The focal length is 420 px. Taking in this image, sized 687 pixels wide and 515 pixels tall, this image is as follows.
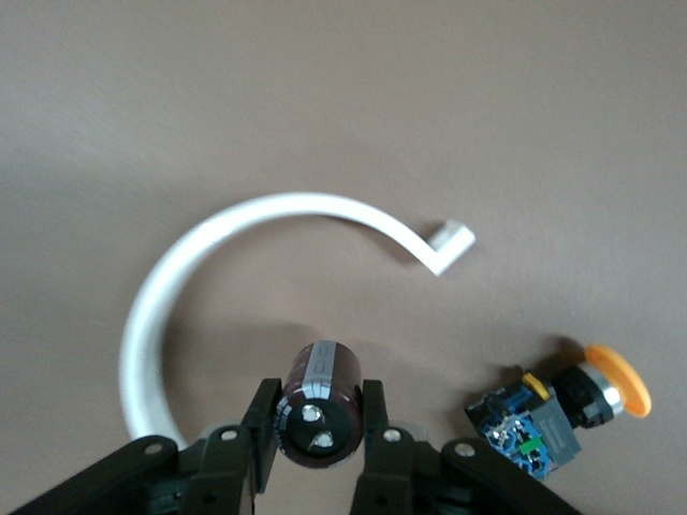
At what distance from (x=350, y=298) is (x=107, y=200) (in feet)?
0.407

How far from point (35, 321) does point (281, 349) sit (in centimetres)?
11.6

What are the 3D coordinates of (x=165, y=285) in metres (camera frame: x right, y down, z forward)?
(-0.078, 0.010, 0.178)

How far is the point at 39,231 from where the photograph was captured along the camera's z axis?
0.192 meters

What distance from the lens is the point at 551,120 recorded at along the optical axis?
0.691 feet

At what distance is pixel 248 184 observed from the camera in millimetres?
199

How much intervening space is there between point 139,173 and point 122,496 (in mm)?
145

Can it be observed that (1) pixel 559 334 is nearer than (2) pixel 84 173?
No

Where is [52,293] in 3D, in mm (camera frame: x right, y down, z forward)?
(-139, 15, 194)

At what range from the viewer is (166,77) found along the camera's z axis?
19.2 centimetres

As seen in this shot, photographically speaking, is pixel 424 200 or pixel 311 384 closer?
pixel 311 384

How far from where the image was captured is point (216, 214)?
198 mm

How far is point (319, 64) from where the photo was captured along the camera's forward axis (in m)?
0.198

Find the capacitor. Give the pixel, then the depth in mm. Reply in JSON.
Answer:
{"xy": [319, 405], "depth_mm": 131}

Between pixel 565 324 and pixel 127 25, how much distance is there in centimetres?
26.1

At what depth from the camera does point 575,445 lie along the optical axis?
0.194 metres

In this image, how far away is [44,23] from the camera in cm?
18.5

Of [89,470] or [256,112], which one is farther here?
[256,112]
